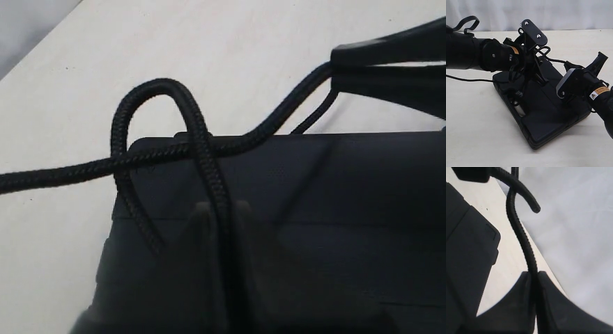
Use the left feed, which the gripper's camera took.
From this vantage point, how far off is point (302, 22), in m? Digits only. -> 0.358
Figure out whether point (196, 27) or point (345, 228) is nearer the camera. -> point (345, 228)
From the camera's point of view, how much farther is point (292, 52) than the case @ (335, 202), in m? Digits only. -> 0.149
